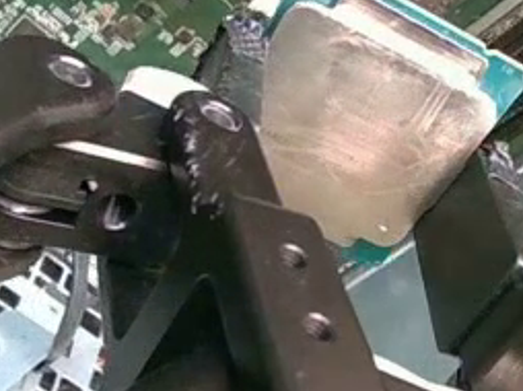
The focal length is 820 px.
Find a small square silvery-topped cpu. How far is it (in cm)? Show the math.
Location: (371, 110)
Endpoints: (267, 61), (458, 170)
Span in pixels = √((458 - 267)² + (170 - 61)²) = 220 px
True span ≈ 4.0 cm
Depth = focal length · true span / span in pixels = 820 · 4.0 / 220 = 14.9 cm
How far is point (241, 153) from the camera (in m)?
0.108
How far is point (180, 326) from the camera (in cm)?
9.3
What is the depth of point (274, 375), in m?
0.071
